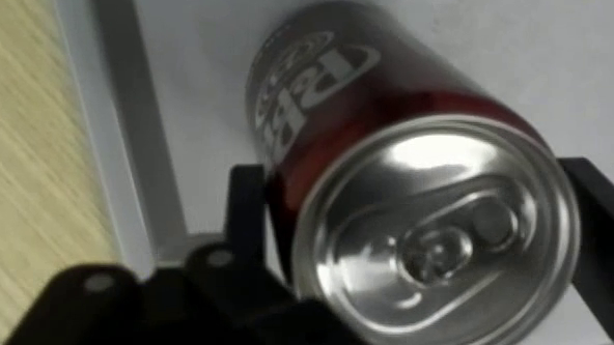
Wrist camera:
the spot at <551, 220> camera depth (mm): 146
distant one of the spot at <150, 256>, the dark red can at <431, 234>: spot at <150, 256>
the spot at <436, 91> depth (from camera) (mm): 145
